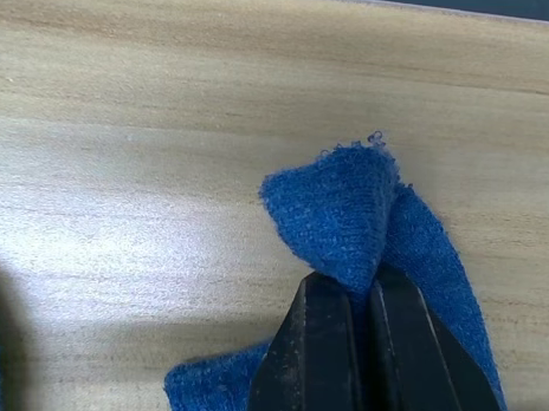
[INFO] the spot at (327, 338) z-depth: 67 millimeters
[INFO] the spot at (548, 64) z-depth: 113 millimeters
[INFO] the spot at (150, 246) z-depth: 106 millimeters
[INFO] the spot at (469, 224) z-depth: 109 millimeters
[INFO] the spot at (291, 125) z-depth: 106 millimeters
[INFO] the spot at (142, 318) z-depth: 106 millimeters
